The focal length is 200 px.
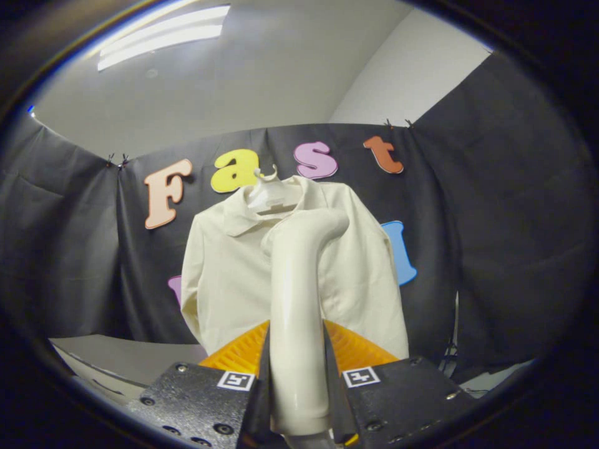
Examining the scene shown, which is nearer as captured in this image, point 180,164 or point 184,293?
point 184,293

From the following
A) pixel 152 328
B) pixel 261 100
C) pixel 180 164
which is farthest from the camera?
pixel 261 100

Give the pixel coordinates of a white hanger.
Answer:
(269, 193)

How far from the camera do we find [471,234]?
0.698 m

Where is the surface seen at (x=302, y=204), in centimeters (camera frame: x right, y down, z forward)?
(0.6, -5.0, 43.5)

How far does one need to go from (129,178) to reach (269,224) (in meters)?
0.964

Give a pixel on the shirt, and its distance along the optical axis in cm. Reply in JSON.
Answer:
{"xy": [232, 274], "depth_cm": 36.0}

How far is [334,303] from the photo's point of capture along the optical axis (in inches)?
14.12

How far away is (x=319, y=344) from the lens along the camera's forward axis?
0.094 meters

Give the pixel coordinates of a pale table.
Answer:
(107, 358)

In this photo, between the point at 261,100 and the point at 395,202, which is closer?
the point at 395,202

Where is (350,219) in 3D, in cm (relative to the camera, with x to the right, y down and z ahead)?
(11.4, -1.3, 44.8)

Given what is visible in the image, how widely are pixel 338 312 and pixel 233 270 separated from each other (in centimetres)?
22.1

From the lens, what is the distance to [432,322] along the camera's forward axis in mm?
638

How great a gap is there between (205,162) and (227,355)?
3.179 feet

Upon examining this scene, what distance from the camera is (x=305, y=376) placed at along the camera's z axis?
74mm

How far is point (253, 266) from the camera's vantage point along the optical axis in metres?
0.371

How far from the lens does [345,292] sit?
371mm

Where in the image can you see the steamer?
[301, 280]

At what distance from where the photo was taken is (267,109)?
7.050ft

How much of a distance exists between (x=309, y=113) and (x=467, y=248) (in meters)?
2.604
